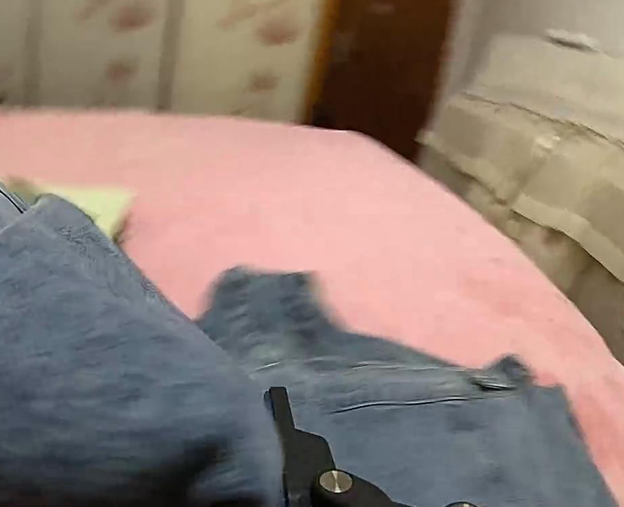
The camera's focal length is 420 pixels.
Is it more than 300 centimeters from the camera to the surface at [257, 83]?
(1) Yes
(2) No
-> 2
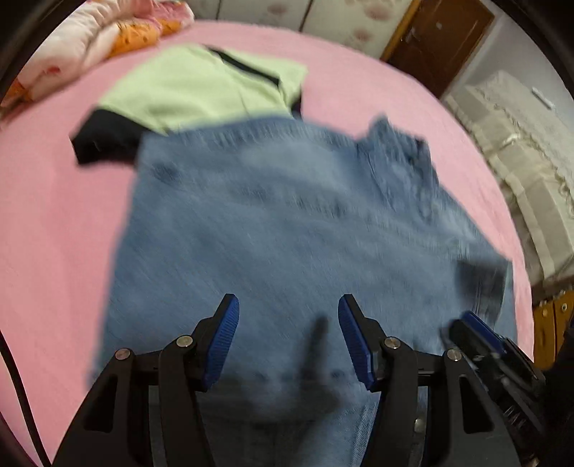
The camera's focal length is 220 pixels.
Is it more than 6.4 centimeters from the camera to the surface at [302, 414]?
(1) No
(2) Yes
-> 2
